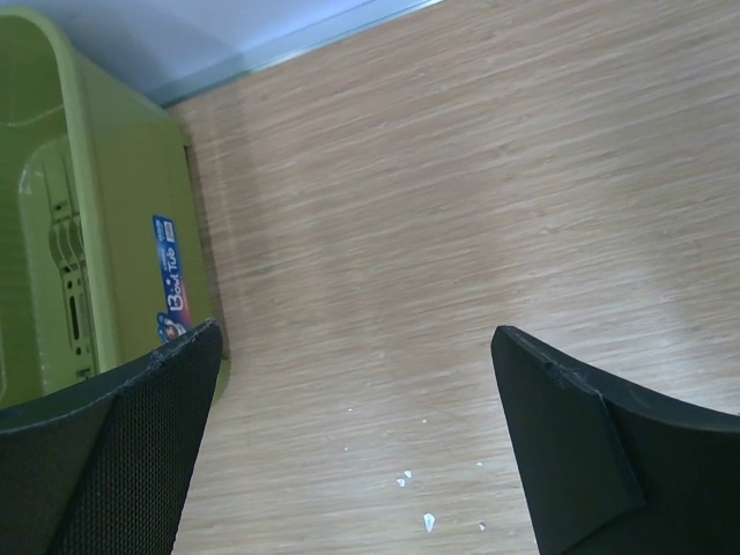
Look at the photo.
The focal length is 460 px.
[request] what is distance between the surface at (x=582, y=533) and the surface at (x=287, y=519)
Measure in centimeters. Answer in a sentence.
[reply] They're about 41.5 centimetres apart.
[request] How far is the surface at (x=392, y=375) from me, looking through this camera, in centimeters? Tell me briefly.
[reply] 42.5 centimetres, roughly.
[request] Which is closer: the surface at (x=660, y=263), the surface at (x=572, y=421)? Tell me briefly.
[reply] Should be the surface at (x=572, y=421).
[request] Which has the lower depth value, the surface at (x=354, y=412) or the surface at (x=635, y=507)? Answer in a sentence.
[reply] The surface at (x=635, y=507) is closest.
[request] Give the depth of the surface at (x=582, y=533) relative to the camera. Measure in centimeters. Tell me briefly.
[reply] 9.2 centimetres or so.
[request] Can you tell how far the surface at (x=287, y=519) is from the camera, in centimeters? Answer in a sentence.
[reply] I'd say 44.3 centimetres.
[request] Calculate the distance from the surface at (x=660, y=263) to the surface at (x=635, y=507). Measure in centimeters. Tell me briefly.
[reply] roughly 36.1 centimetres
